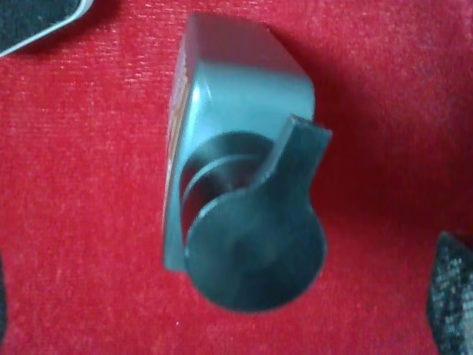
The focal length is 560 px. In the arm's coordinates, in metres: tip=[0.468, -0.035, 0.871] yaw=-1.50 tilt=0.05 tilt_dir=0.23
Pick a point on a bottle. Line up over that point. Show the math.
Bottle: pixel (244, 231)
Going straight down, the gripper lands at: (212, 272)
Gap right in the image ~ 0.007 m
Gap up in the image ~ 0.010 m
Image right, in the arm's axes = (cos(yaw), sin(yaw)) = (cos(-1.50), sin(-1.50)) = (0.071, -0.997)
Image up, in the arm's axes = (-sin(yaw), cos(yaw)) = (0.997, 0.071)
Move = gap right * image right + gap up * image up = 0.007 * (0.071, -0.997) + 0.010 * (0.997, 0.071) = (0.010, -0.006) m
Target = tip + move = (0.468, -0.035) + (0.010, -0.006) = (0.478, -0.041) m
Length of the move = sqrt(0.010**2 + (-0.006)**2) = 0.012 m
Lined up to begin with (within 0.02 m)? 0.012 < 0.02, so yes
